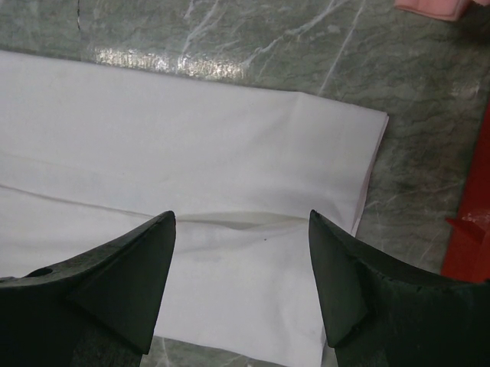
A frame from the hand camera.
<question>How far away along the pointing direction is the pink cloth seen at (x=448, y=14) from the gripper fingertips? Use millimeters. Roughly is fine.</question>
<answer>131 mm</answer>
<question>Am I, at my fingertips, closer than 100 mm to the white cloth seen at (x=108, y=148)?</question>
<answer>no</answer>
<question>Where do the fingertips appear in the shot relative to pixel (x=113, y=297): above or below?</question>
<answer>above</answer>
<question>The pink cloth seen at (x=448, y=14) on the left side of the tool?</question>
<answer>no</answer>
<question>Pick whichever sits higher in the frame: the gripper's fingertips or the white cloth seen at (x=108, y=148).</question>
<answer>the white cloth seen at (x=108, y=148)</answer>
